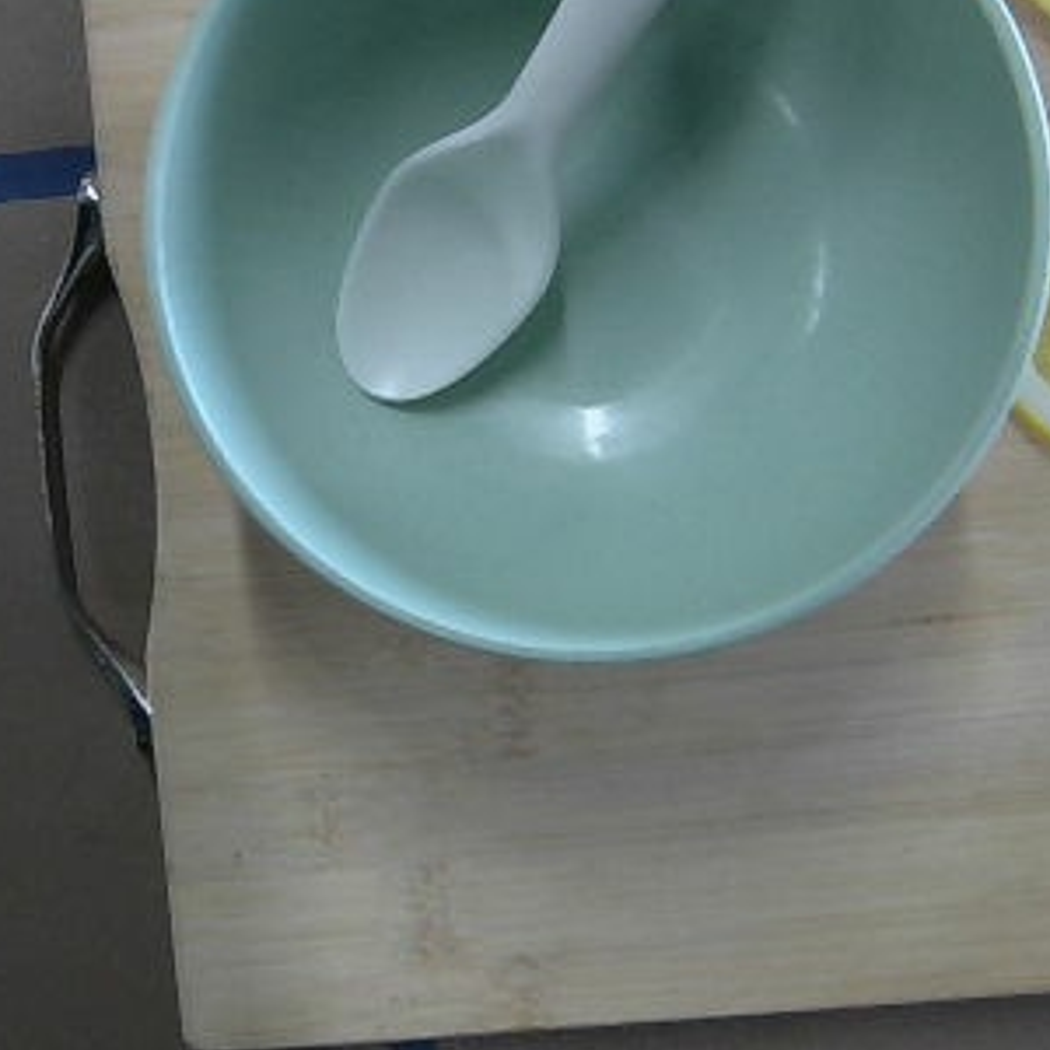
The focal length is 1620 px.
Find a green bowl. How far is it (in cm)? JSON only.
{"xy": [757, 376], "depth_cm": 28.6}
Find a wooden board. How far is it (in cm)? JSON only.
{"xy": [946, 792], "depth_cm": 31.2}
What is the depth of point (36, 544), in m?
0.34
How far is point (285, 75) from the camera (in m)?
0.27
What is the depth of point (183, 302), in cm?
25.7
